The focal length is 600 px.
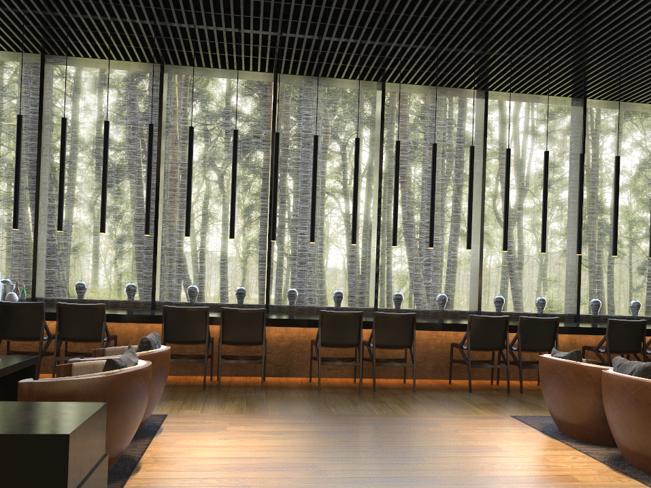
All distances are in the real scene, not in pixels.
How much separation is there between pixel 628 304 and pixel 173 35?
7292mm

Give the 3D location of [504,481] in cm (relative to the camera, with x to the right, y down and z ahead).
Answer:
(102, 136, 335)

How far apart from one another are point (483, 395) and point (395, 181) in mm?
2679

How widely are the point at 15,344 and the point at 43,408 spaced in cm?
461

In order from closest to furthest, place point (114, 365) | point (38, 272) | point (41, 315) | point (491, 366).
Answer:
point (114, 365)
point (41, 315)
point (491, 366)
point (38, 272)

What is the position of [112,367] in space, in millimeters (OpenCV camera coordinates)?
(-1140, 661, 3196)

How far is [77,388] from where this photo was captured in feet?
9.80

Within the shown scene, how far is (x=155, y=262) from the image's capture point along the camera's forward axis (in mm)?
7967

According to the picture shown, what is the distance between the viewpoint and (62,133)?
678 centimetres

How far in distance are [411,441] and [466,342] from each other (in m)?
2.88

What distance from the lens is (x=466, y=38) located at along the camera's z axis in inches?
296

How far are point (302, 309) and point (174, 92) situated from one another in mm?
15016

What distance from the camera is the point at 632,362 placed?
3.68m

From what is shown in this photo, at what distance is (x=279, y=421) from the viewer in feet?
15.3

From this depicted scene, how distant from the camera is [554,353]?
4.63m

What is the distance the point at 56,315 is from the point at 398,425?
151 inches

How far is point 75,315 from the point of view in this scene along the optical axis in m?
5.91

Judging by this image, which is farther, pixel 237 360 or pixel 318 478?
pixel 237 360

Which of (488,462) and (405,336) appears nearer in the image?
(488,462)

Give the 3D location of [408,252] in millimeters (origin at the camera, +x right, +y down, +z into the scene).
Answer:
(3002, 316, 21776)

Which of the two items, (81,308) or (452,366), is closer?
(81,308)

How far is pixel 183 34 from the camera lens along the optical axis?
744 cm

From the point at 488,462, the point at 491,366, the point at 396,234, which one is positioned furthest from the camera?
the point at 396,234
